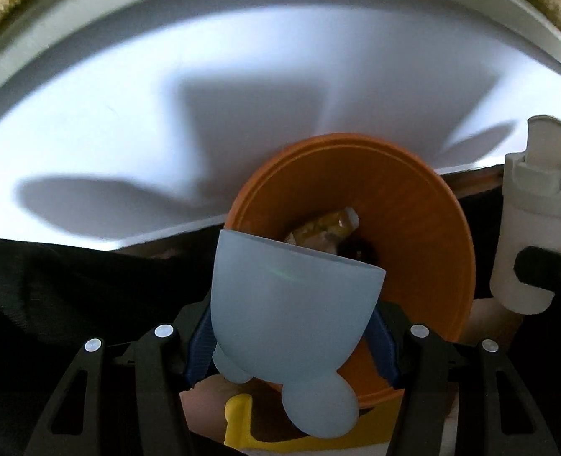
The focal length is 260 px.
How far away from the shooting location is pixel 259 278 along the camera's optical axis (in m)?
0.071

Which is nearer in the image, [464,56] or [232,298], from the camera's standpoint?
[232,298]

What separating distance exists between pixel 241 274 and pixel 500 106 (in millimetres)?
342

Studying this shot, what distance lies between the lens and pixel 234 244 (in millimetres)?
78

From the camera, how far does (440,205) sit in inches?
8.63

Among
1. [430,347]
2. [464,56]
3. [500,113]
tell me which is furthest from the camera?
[500,113]

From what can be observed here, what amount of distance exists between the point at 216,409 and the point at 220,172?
42.3 centimetres

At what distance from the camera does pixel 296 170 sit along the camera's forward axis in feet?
0.762

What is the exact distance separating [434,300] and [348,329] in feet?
0.720

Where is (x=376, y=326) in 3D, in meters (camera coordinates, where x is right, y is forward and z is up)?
(0.035, 0.086, -0.037)

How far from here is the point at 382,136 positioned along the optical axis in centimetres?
24.1

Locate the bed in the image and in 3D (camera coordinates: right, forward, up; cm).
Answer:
(166, 115), at (-7.3, 14.1, 7.0)

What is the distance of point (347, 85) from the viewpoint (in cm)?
15.5

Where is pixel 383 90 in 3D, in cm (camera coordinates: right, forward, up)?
(7.8, 16.5, 10.5)

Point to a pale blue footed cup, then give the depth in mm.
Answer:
(291, 303), 69 mm

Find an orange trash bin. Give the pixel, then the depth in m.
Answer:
(429,215), 0.239 m

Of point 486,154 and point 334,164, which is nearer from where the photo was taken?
point 334,164

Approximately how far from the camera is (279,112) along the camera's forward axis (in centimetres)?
17.3

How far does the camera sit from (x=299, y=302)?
0.069 metres

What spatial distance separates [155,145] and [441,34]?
0.214 metres
